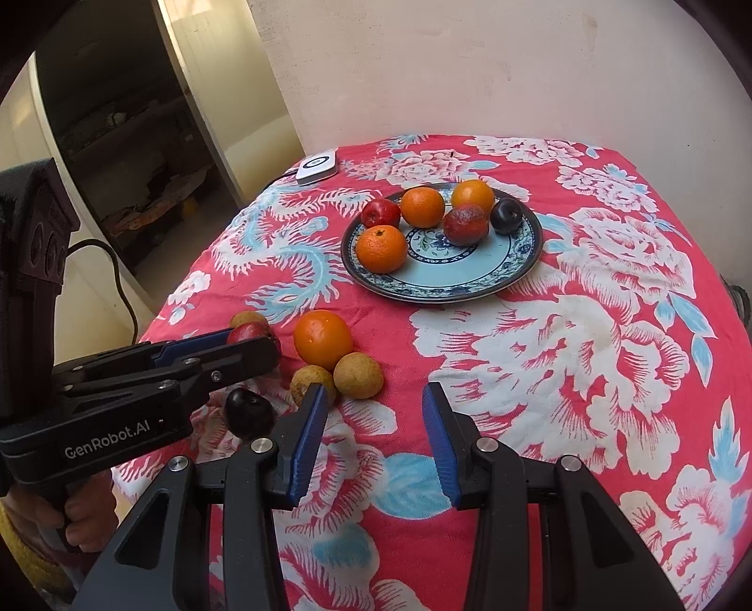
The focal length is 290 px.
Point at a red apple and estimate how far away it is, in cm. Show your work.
Position in the image: (379, 211)
Edges: (361, 213), (400, 212)
Apparent span = sqrt((400 - 361)^2 + (213 - 212)^2) = 39 px
True span: about 3.0 cm
Distance = focal length * true span / apparent span = 290 * 3.0 / 39 = 22.3 cm
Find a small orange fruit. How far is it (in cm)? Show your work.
Position in the image: (382, 245)
Edges: (355, 249), (407, 249)
Apparent span = 407 - 355 = 52 px
True span: about 3.4 cm
Distance = focal length * true span / apparent span = 290 * 3.4 / 52 = 19.0 cm
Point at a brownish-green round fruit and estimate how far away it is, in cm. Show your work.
Position in the image: (358, 378)
Edges: (334, 368), (382, 383)
Apparent span = sqrt((382 - 334)^2 + (383 - 368)^2) = 50 px
True span: about 2.4 cm
Distance = focal length * true span / apparent span = 290 * 2.4 / 50 = 13.9 cm
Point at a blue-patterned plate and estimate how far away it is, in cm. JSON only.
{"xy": [440, 272], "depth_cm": 18.6}
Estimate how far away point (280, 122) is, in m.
1.43
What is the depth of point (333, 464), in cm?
12.4
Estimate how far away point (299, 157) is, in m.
1.65
